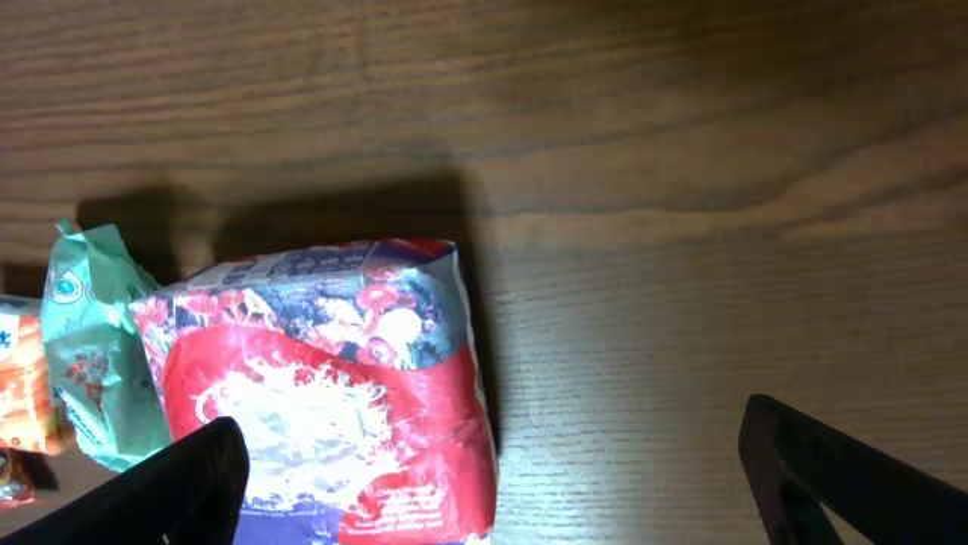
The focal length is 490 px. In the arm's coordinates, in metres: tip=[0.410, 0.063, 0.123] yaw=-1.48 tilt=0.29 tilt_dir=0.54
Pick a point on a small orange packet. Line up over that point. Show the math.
Small orange packet: at (35, 426)
Spot straight below the gripper: (518, 298)
Gap right in the picture ≈ -0.233 m
Gap up in the picture ≈ -0.066 m
Picture right, in the arm's axes = (cos(yaw), sin(yaw)) = (cos(-1.48), sin(-1.48)) = (0.091, -0.996)
Picture up, in the arm's axes = (-sin(yaw), cos(yaw)) = (0.996, 0.091)
Move = gap right × picture right + gap up × picture up = -0.233 × (0.091, -0.996) + (-0.066) × (0.996, 0.091) = (-0.087, 0.226) m
Goal = tip + move = (0.410, 0.063) + (-0.087, 0.226) = (0.323, 0.289) m
Distance to move = √((-0.087)² + 0.226²) = 0.242 m
Already lined up (within 0.02 m)? 0.242 ≥ 0.02, so no
